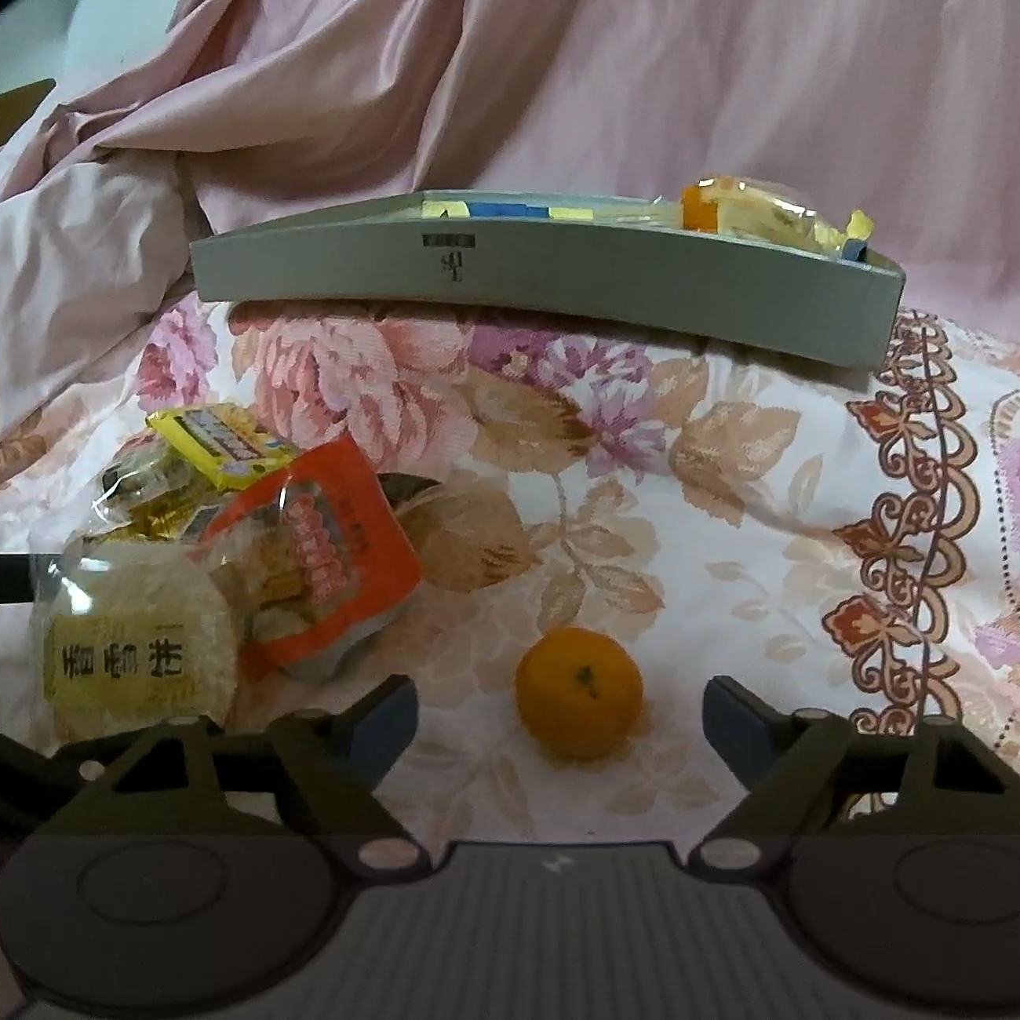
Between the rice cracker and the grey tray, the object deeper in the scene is the grey tray.
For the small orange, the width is 3.6 centimeters.
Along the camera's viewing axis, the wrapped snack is 17.1 centimeters out.
